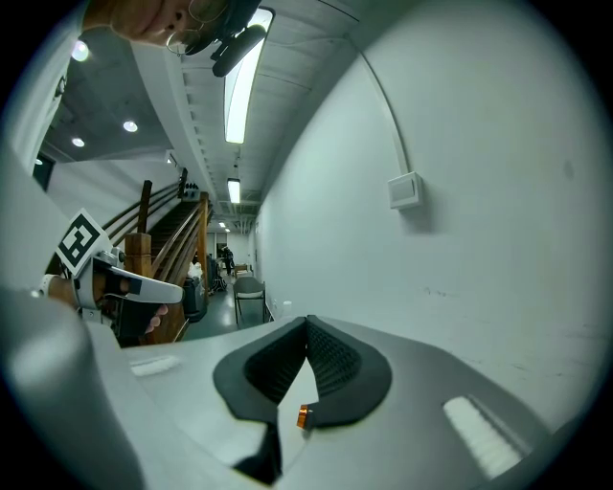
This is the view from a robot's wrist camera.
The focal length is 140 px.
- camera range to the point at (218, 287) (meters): 3.63
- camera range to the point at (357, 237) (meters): 0.56
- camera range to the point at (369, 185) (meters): 0.49
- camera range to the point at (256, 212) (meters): 3.91
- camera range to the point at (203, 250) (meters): 2.60
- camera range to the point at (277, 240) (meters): 1.77
